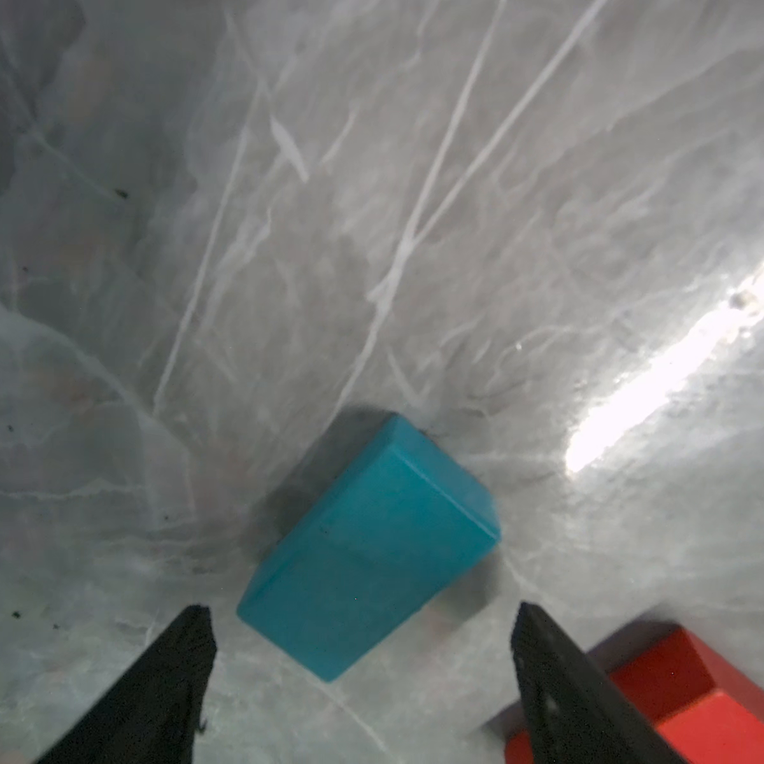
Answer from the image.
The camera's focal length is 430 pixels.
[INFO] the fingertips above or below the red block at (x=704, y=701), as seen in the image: Above
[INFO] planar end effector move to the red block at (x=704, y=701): Right 2.7 inches and down 0.3 inches
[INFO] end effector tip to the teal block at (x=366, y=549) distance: 0.7 inches
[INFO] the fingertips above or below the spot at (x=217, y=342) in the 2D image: Below
